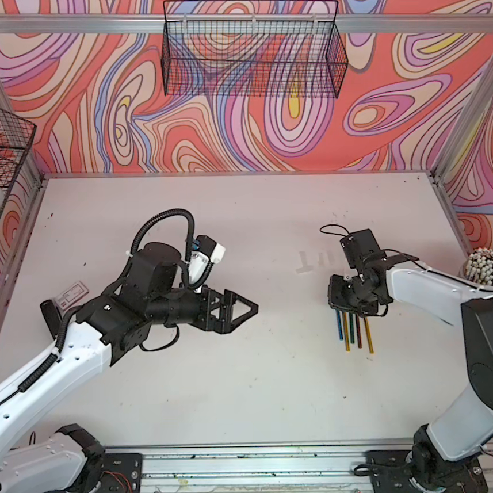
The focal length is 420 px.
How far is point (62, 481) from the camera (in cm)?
61.0
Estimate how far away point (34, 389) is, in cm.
46.6
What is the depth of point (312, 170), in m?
1.254
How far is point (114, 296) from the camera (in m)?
0.615
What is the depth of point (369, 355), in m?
0.895
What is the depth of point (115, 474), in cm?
74.4
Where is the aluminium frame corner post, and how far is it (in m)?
(35, 171), 1.223 m
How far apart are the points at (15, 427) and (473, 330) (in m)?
0.520
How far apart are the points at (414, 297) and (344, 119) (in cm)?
63.5
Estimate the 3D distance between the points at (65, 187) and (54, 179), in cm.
3.9
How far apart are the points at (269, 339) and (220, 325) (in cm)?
31.1
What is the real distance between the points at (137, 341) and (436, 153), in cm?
104.7
